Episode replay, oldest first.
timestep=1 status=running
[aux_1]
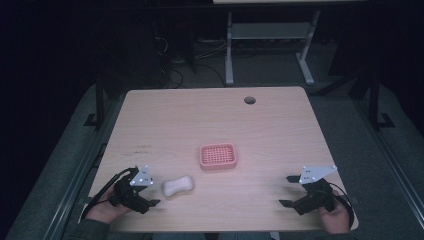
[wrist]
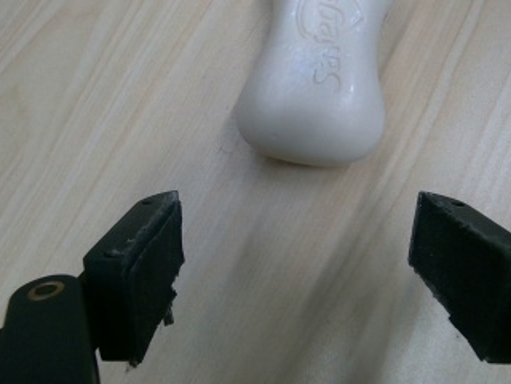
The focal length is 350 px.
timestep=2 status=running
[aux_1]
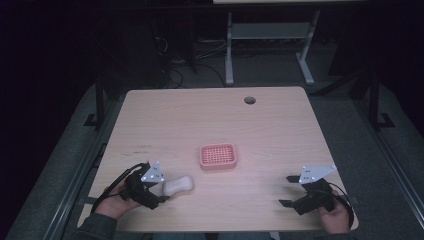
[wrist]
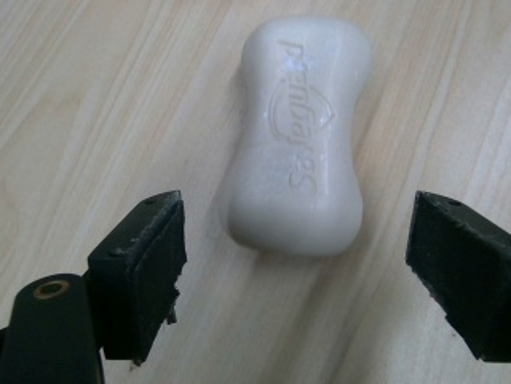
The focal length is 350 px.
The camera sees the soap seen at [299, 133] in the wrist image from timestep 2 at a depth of 11.7 centimeters.
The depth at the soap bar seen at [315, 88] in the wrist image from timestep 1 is 10.9 centimeters.
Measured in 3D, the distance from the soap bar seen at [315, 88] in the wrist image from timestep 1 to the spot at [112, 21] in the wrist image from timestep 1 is 11.3 centimeters.
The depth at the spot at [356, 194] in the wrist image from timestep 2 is 11.8 centimeters.
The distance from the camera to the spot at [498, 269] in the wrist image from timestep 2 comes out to 6.5 centimeters.
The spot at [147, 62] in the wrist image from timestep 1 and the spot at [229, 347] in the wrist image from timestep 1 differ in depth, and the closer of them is the spot at [229, 347] in the wrist image from timestep 1.
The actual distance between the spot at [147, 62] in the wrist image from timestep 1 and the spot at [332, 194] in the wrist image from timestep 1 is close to 10.1 centimeters.
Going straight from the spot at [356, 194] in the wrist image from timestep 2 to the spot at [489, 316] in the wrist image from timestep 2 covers 5.7 centimeters.
